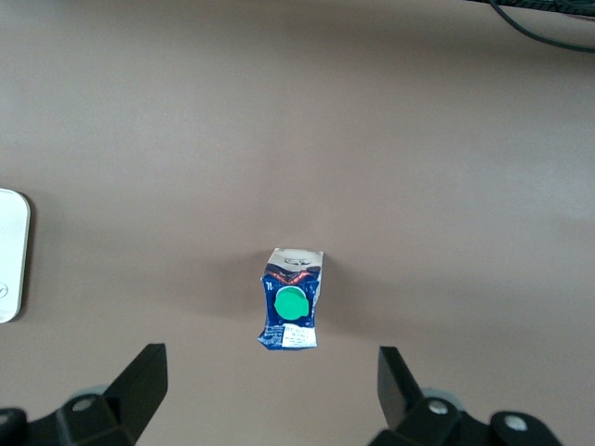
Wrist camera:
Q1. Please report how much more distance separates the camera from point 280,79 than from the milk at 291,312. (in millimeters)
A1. 157 mm behind.

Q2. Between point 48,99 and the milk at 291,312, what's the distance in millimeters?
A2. Close to 512 mm.

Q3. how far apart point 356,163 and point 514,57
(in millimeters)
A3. 270 mm or so.

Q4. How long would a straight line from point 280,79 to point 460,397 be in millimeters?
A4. They're about 565 mm apart.

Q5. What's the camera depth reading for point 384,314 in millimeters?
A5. The camera is 557 mm from point 384,314.

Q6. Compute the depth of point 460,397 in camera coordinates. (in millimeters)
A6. Somewhere near 563 mm.

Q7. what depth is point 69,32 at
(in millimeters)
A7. Around 544 mm.

